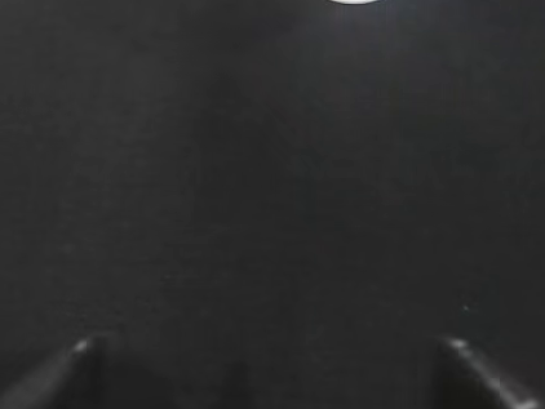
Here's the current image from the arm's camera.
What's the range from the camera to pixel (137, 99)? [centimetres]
37.8 cm
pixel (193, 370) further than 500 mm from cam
No
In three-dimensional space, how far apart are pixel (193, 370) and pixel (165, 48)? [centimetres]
22.4 cm
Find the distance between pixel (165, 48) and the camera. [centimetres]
41.0 cm
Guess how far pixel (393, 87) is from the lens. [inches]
15.6 in
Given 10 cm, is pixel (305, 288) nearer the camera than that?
No
